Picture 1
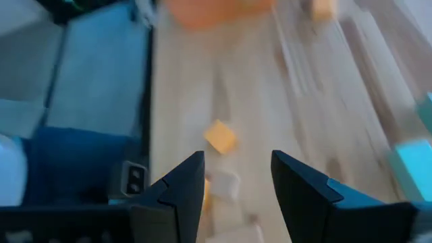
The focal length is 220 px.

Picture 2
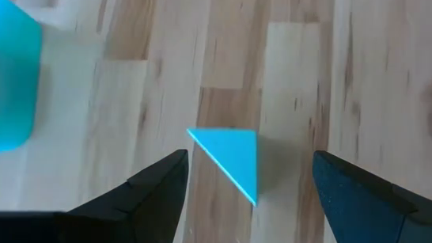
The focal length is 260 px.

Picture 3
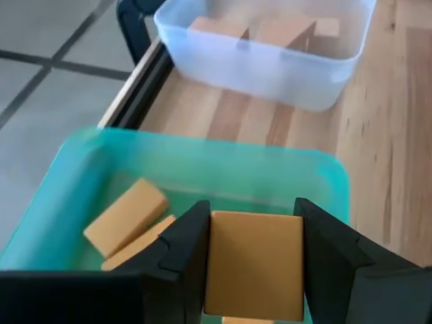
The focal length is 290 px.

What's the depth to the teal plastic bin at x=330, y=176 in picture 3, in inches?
Roughly 7 in.
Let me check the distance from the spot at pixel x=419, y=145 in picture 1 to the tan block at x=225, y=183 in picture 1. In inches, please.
8 in
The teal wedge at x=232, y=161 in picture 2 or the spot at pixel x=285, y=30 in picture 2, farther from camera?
Probably the spot at pixel x=285, y=30 in picture 2.
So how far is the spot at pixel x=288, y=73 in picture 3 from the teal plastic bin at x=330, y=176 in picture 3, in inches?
Just about 4 in.
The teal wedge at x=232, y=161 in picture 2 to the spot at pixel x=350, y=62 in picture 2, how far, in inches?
They're about 4 in apart.
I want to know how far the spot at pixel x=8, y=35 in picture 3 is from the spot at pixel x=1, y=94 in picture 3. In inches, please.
Looks like 25 in.
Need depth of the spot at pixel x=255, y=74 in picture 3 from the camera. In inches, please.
10 in or so.
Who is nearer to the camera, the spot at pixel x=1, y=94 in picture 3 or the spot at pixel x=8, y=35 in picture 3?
The spot at pixel x=1, y=94 in picture 3, by the look of it.
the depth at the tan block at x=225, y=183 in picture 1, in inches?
Looks like 10 in.
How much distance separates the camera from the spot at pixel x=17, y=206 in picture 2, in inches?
8 in or so.
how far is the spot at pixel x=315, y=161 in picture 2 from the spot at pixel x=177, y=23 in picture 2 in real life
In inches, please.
It's about 6 in.
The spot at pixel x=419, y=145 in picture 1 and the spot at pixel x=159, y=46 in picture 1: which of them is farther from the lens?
The spot at pixel x=159, y=46 in picture 1, it's more distant.
